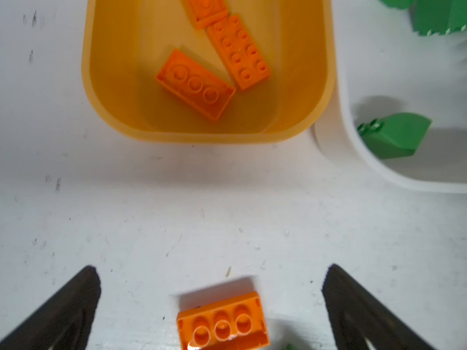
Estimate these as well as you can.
1. Would a 290 millimeters advance of the TCP along its approach vector fall short of the green brick at (450, 0)? True or false?
false
2. how far left or right do the fingers have to go to be in line with the orange brick at (223, 328)
Report lengths in millimetres. No need to be exact.
12 right
3. How far away is the green lego at (392, 136) from the hand's fingertips (millimetres)? No need to be exact.
171
4. Gripper-to-green brick at (450, 0) alignment offset, please. Report lengths in millimetres. No need to be exact.
202 right; 99 up
5. Would a 60 millimeters advance of the TCP along its approach vector fall short of the orange brick at (223, 328)? True or false?
false
